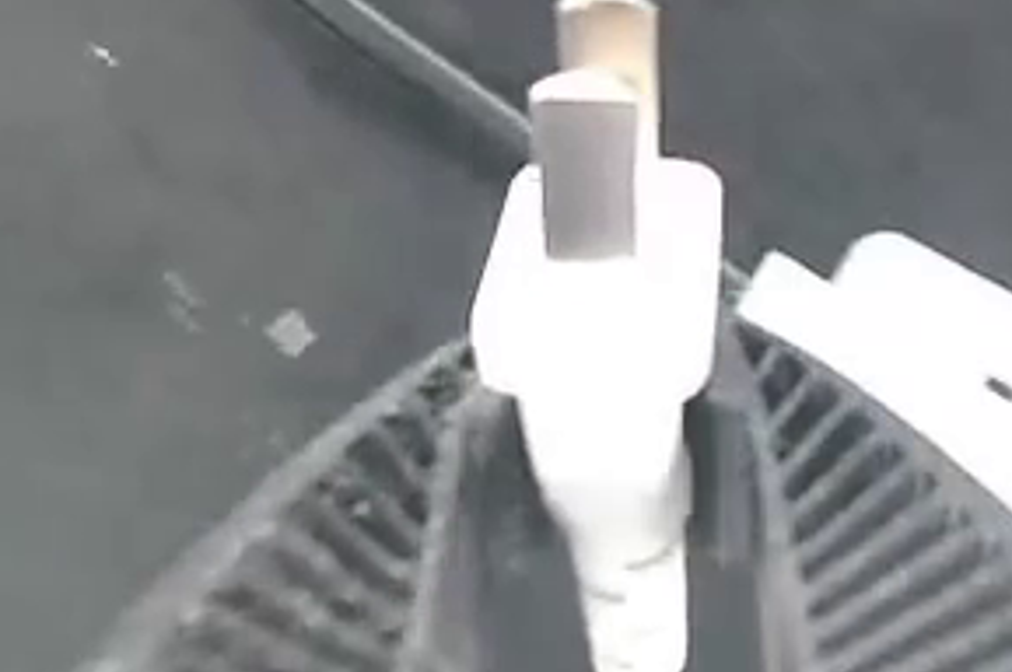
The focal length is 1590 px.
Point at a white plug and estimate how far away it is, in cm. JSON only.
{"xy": [600, 285], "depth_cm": 11.3}
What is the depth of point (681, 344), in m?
0.12
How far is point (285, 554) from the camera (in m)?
0.10
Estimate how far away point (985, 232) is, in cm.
18.1
